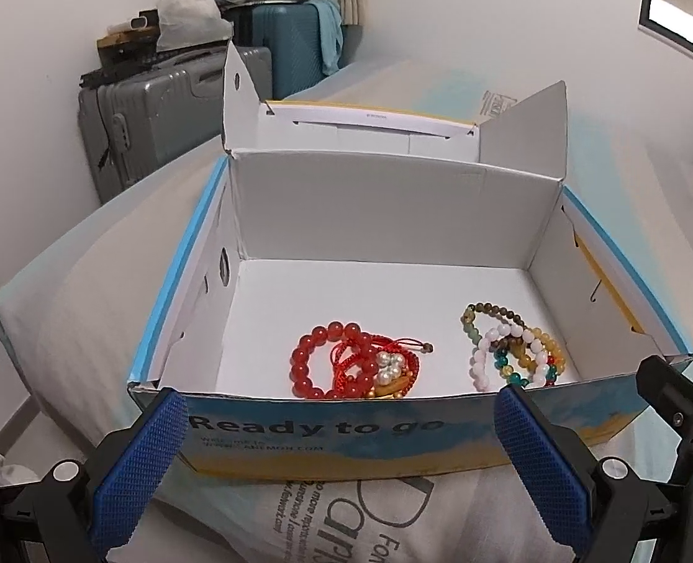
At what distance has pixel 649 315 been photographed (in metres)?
0.22

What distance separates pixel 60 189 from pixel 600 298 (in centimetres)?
100.1

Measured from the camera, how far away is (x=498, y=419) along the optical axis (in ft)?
0.35

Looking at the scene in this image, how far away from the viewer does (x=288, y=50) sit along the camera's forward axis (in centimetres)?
89.5

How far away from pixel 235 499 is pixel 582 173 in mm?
881

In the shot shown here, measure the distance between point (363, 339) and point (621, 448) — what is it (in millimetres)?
257

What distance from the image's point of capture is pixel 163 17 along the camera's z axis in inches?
24.24

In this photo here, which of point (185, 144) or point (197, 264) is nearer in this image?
point (197, 264)

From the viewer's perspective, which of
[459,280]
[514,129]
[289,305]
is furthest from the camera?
[514,129]

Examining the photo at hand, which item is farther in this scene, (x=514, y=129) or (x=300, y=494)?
(x=514, y=129)

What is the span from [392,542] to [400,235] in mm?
279

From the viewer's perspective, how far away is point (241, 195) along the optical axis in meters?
0.34

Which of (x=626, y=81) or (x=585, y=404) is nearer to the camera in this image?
(x=585, y=404)

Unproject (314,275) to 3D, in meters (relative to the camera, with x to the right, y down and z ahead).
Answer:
(-0.032, -0.006, 0.377)

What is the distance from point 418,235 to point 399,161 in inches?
3.31

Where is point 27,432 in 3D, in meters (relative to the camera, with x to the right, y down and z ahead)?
(-0.839, 0.396, 0.682)

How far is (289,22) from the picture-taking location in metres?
0.85

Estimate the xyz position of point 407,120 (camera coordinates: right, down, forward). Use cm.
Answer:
(9.4, -24.6, 54.2)

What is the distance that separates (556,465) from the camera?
0.07 metres

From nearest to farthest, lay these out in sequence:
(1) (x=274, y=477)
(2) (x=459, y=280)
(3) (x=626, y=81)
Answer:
(1) (x=274, y=477), (2) (x=459, y=280), (3) (x=626, y=81)

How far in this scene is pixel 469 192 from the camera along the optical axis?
0.35 meters

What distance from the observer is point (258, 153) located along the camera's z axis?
313 millimetres

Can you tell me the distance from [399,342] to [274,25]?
920 mm
